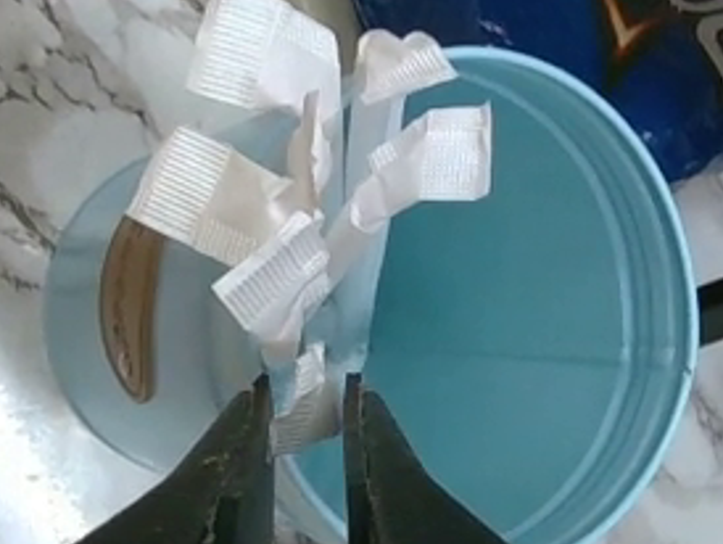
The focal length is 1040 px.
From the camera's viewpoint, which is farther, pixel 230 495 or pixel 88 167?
pixel 88 167

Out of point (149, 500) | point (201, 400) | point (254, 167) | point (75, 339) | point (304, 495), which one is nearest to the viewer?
point (149, 500)

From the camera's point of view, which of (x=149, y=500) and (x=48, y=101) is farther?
(x=48, y=101)

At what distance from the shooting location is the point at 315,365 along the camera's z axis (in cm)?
14.3

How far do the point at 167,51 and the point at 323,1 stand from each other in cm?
5.3

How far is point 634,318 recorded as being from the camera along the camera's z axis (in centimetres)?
24.0

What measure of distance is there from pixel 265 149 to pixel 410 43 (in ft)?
0.098

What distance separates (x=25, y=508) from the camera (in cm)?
30.5

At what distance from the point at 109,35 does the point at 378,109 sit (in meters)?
0.193

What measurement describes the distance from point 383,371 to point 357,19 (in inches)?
4.31

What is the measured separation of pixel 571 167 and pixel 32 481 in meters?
0.183

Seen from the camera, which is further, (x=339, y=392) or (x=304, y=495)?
(x=304, y=495)

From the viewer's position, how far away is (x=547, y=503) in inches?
8.87

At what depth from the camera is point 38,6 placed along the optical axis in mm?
311

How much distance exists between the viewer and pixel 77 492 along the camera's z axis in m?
0.313

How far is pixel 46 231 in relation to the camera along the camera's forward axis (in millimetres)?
311

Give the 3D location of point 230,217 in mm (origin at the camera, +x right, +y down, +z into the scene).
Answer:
(-17, -7, 135)

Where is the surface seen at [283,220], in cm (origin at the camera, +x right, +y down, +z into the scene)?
(-1.0, -0.6, 13.0)

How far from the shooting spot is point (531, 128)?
0.228m

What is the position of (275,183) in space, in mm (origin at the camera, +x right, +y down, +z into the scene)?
(-11, -11, 135)

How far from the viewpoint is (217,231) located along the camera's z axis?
0.135 meters

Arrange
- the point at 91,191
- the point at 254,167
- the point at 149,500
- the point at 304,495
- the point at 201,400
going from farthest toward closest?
the point at 91,191, the point at 201,400, the point at 304,495, the point at 254,167, the point at 149,500

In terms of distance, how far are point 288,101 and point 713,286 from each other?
9.79 inches
